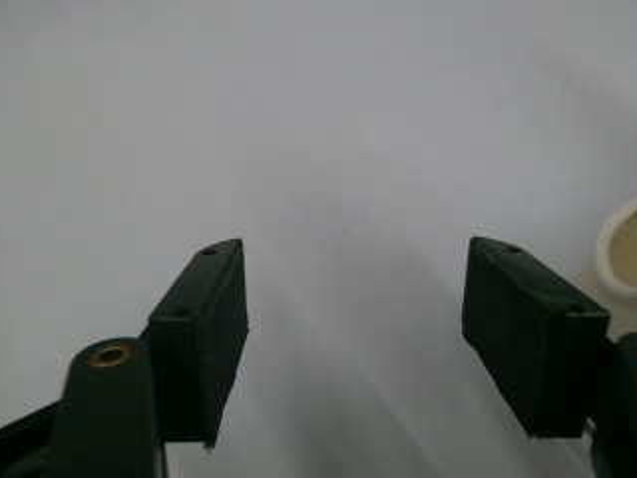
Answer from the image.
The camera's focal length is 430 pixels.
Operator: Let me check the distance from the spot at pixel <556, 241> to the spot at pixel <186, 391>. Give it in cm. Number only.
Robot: 15.6
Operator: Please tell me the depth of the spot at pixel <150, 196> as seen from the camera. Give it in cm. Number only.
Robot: 16.7
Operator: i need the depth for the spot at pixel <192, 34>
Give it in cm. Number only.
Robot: 22.5
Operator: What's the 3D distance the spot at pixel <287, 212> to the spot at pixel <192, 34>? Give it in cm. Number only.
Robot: 12.4
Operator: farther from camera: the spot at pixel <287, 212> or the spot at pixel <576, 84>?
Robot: spot at pixel <576, 84>
